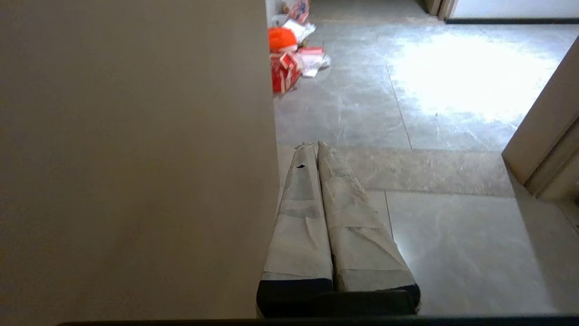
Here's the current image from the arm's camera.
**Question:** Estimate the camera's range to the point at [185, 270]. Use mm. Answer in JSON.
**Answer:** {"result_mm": 314}

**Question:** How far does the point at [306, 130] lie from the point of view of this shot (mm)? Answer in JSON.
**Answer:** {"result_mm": 1393}

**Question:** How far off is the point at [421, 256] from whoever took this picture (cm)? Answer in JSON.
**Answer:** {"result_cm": 91.4}

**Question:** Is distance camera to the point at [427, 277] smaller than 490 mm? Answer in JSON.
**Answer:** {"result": false}

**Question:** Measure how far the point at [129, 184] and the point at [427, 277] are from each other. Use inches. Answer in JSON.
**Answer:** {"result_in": 35.0}

